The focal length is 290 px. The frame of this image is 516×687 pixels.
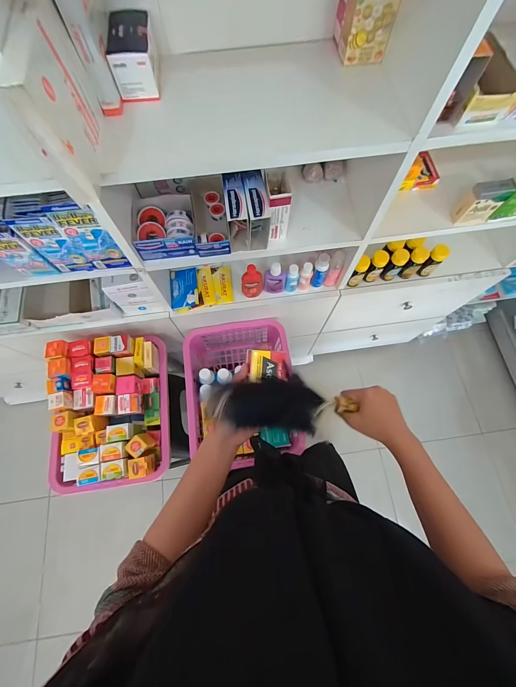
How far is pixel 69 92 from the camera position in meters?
0.337

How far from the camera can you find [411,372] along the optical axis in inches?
63.96

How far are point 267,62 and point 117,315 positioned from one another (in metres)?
0.640

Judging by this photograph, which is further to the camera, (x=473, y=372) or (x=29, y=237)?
(x=473, y=372)

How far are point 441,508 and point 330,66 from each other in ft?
2.363

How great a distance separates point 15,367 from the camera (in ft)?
4.390

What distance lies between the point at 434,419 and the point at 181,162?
1.643 metres

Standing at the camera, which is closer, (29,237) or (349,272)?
(29,237)

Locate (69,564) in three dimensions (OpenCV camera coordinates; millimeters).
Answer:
(-811, 954, 1244)

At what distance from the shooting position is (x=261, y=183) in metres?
0.553

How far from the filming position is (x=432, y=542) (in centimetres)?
38.4

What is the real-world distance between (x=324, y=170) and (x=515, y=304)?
127.5cm

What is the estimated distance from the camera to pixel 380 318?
3.325 ft

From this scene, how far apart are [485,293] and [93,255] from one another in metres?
1.369

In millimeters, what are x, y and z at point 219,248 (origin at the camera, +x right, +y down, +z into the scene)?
(-77, -194, 587)

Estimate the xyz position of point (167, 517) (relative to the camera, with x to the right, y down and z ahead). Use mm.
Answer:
(-119, 228, 377)

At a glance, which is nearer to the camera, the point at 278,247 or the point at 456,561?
the point at 456,561

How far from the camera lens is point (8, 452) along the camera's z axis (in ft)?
4.726

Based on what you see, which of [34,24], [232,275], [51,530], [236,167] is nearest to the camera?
[34,24]

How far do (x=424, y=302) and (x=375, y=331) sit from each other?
0.294m

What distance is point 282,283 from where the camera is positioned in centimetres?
77.2

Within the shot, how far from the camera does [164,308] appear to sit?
791mm

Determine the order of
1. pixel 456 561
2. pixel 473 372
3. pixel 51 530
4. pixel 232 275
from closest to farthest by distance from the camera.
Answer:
pixel 456 561, pixel 232 275, pixel 51 530, pixel 473 372
